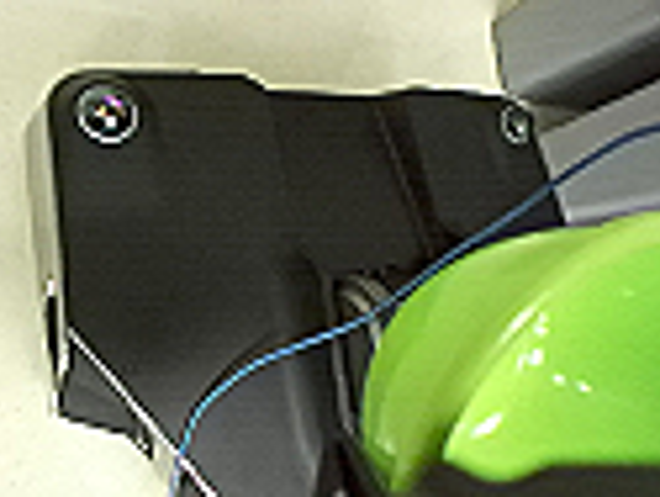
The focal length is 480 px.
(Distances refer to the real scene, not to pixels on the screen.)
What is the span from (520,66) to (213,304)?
88.0 centimetres

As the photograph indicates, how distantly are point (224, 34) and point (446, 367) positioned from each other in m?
0.774

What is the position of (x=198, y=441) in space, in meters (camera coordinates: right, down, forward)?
(-0.111, 0.162, 0.394)

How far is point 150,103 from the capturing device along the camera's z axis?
45.8 cm

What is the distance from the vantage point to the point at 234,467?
401mm

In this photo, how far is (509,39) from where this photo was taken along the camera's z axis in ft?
3.360

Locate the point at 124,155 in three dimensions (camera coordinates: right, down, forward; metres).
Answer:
(-0.194, -0.087, 0.435)

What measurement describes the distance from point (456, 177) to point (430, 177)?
4.3cm

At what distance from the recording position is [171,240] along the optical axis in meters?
0.433

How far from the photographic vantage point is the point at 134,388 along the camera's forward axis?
38.6 cm

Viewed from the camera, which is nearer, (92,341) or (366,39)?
(92,341)

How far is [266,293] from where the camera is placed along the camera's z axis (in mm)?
451

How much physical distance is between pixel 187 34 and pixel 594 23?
74.1cm

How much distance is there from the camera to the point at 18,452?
596 millimetres

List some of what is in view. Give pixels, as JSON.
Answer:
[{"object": "green bowl", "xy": [557, 356]}]

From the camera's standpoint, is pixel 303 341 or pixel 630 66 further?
pixel 630 66

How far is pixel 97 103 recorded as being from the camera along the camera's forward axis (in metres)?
0.422
